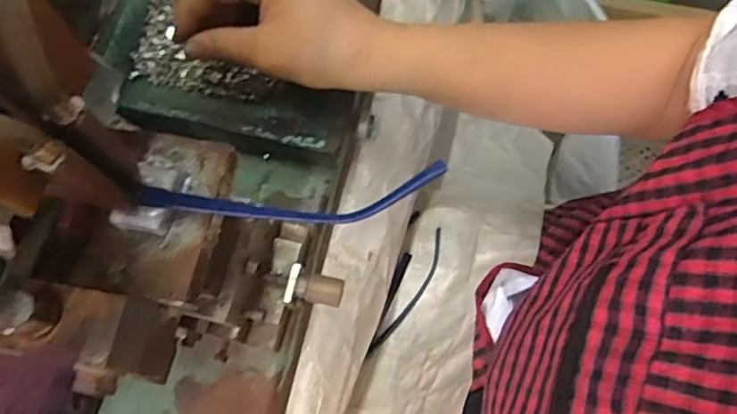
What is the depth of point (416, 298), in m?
0.593
